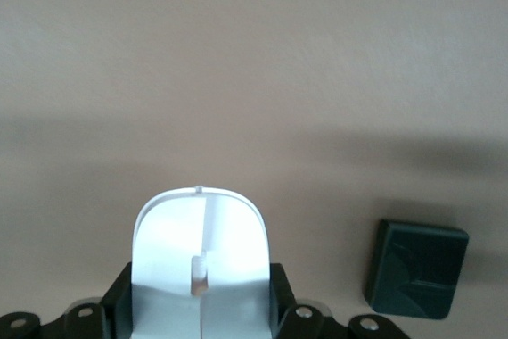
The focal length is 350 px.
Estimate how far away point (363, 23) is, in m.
0.274
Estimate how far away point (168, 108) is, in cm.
28.7
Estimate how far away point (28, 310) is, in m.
0.323
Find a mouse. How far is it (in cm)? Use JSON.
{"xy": [201, 259], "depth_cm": 13.3}
